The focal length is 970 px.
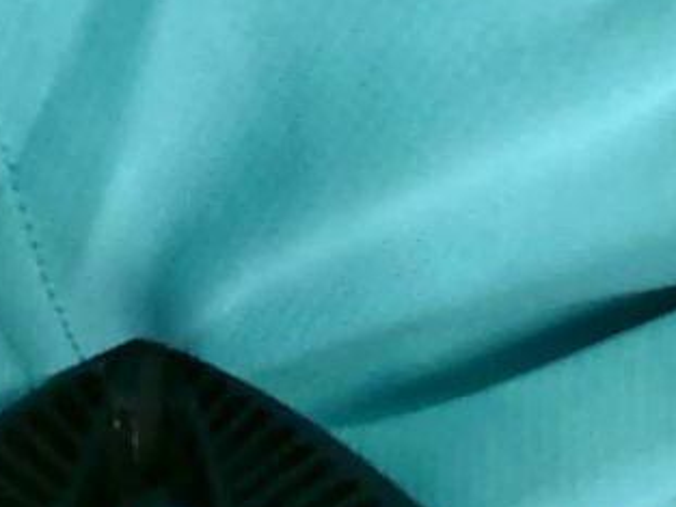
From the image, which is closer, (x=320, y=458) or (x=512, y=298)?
(x=320, y=458)

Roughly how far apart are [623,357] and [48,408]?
0.240ft

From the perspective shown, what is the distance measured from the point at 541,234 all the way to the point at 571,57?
0.024 meters

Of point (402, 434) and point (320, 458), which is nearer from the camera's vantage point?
point (320, 458)

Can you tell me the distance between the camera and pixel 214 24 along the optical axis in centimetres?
10.2

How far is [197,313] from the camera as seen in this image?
115mm

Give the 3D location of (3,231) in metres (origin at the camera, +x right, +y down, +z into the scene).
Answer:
(-0.037, -0.002, 0.105)

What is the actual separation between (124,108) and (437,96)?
34mm

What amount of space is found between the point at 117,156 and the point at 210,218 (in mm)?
13

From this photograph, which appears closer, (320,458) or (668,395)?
(320,458)

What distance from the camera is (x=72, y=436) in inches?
3.98

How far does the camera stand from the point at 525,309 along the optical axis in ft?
0.423

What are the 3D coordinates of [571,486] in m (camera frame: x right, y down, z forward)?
(0.029, 0.029, 0.130)

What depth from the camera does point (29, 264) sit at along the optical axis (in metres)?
0.107

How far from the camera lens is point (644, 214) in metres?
0.128

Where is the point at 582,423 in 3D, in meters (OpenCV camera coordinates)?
(0.031, 0.022, 0.130)

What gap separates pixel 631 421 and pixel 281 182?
0.056 meters

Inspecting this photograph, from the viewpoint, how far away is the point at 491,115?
0.359 ft

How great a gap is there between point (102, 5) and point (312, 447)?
0.165 feet

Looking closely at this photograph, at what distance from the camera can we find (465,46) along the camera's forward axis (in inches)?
4.20

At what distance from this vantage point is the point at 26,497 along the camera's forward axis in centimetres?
9.2
